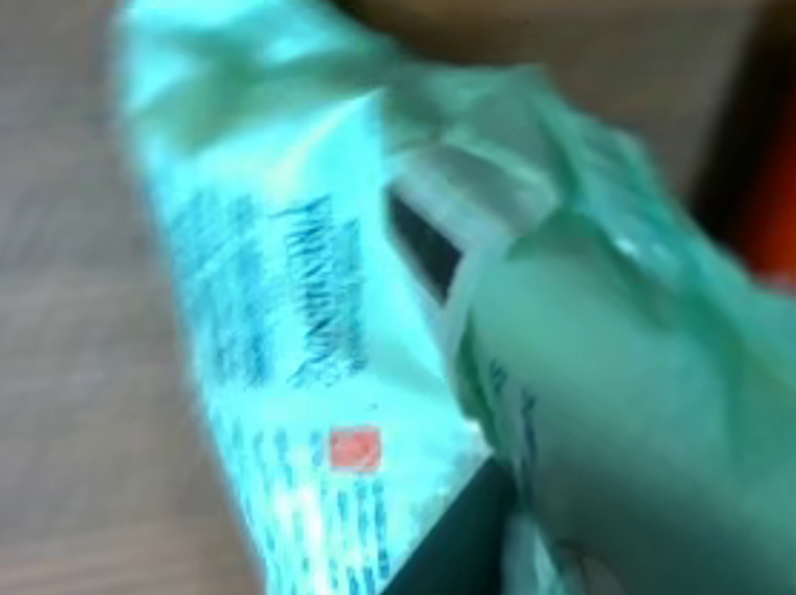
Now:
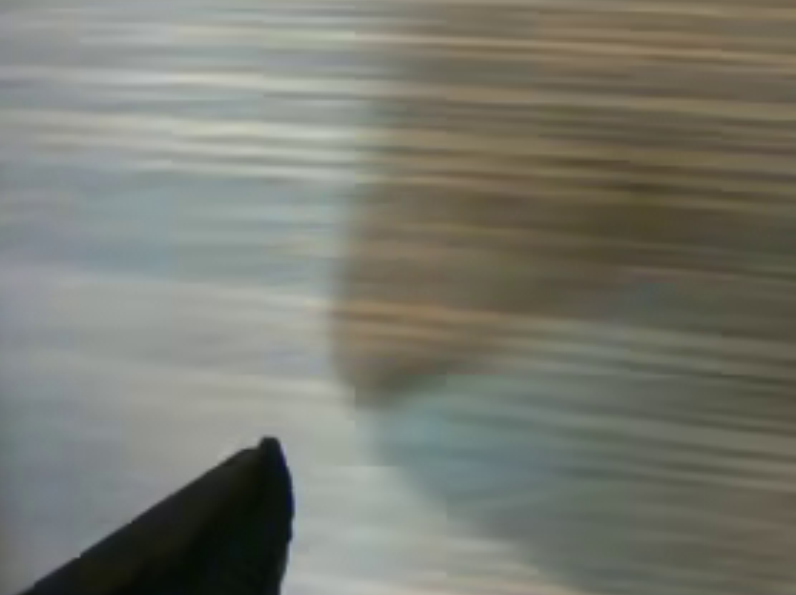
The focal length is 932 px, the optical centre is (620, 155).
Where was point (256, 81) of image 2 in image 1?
out of view
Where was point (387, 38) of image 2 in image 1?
out of view
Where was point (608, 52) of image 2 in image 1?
out of view
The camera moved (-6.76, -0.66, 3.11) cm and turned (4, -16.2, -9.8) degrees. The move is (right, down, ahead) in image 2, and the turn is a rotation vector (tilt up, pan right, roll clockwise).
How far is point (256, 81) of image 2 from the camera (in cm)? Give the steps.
In image 1: out of view, so can't triangulate
Estimated depth ~ 8.4 cm
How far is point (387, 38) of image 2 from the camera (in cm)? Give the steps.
In image 1: out of view, so can't triangulate
Estimated depth ~ 8.0 cm
